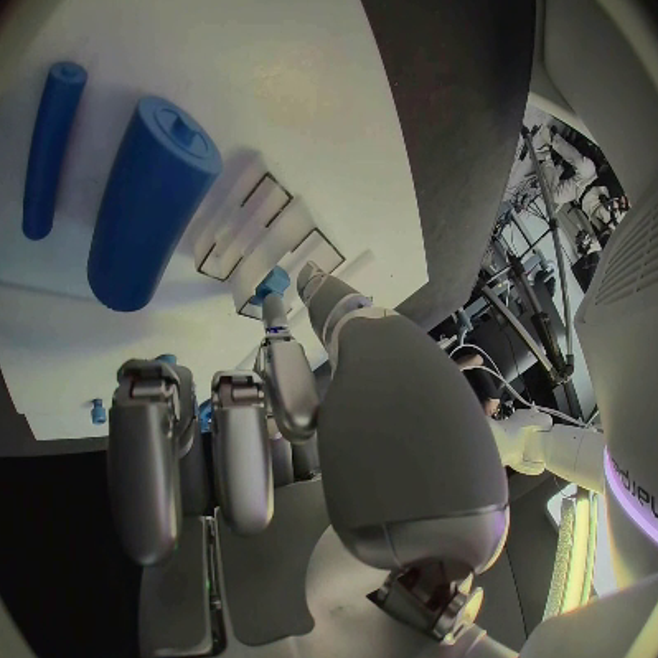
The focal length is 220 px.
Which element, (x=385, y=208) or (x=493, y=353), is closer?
(x=385, y=208)

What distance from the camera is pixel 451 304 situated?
50.2 cm

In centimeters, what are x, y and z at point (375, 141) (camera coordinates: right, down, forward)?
(2.5, -8.4, 10.6)

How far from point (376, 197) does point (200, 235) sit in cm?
11.1

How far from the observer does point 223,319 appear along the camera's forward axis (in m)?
0.163

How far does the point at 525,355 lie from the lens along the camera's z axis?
0.999m

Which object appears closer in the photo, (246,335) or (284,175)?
(284,175)

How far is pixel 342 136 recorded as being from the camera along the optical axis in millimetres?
98

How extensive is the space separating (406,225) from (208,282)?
15.9cm

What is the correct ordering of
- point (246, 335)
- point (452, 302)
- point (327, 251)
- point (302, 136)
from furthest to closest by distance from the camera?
point (452, 302), point (246, 335), point (327, 251), point (302, 136)

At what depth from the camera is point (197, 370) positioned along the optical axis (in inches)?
7.66

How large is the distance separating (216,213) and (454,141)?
0.160m

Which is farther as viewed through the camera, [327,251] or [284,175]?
[327,251]

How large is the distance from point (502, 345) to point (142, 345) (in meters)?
1.571

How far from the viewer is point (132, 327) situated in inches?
4.46

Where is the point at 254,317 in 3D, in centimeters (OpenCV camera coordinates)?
(-5.0, -0.7, 14.5)

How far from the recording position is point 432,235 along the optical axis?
0.213m

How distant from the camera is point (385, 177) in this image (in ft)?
0.425

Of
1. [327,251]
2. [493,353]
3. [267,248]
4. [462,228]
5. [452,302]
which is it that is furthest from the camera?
[493,353]

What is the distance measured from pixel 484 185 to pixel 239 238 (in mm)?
231

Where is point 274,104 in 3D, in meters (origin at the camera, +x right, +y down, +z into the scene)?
(-0.022, -0.075, 0.074)

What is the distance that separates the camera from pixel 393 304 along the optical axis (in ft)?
1.013

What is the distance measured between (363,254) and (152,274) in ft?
0.510
